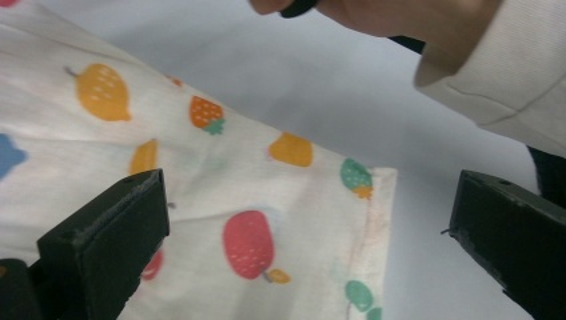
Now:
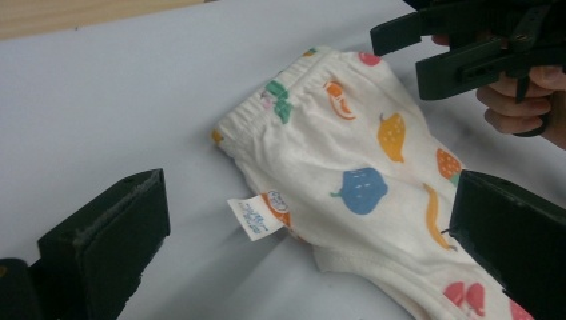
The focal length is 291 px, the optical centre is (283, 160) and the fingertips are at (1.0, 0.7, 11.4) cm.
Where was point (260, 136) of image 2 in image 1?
out of view
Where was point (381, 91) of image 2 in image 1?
[40, 38]
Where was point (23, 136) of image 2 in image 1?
out of view
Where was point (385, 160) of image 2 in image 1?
[81, 123]
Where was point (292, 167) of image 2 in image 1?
out of view
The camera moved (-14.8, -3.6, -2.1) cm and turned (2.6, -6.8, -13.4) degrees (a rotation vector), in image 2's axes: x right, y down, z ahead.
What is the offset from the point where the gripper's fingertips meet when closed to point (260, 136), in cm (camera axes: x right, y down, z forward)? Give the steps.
Same point in image 1: out of view, so can't triangulate
Estimated depth ≈ 15.0 cm
Right of the camera = (x − centre x) × depth / focal length = (260 − 283) × 15.0 / 291 = -1.2 cm
Down from the camera = (y − centre y) × depth / focal length = (136 − 160) × 15.0 / 291 = -1.2 cm
Offset = (right, down, depth) − fingertips = (-1.2, -1.2, 15.0) − (1.0, 0.7, 11.4) = (-2.2, -1.9, 3.6) cm
Would the fingertips close on that exact spot? no
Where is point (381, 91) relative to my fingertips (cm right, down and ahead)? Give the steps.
Same point in image 1: (40, 38)
Lens distortion: small
With the camera's turn undone = (40, 38) rotated by (-2.6, 6.8, 13.4) degrees = (126, 18)
Parallax in x = 126 − 381 = -255 px
Pixels from centre = 126 − 283 = -157 px
Depth = (focal length × move right − pixels from centre × move ahead) / parallax = (291 × (-14.8) − (-157) × (-2.1)) / (-255) = (-4306.8 − 329.7) / (-255) = -4636.5 / (-255) = 18.2 cm
Right of the camera = (x − centre x) × depth / focal length = (381 − 283) × 18.2 / 291 = 6.1 cm
Down from the camera = (y − centre y) × depth / focal length = (91 − 160) × 18.2 / 291 = -4.3 cm
Offset = (right, down, depth) − fingertips = (6.1, -4.3, 18.2) − (1.0, 0.7, 11.4) = (5.1, -5.0, 6.8) cm
Would the fingertips close on that exact spot? no
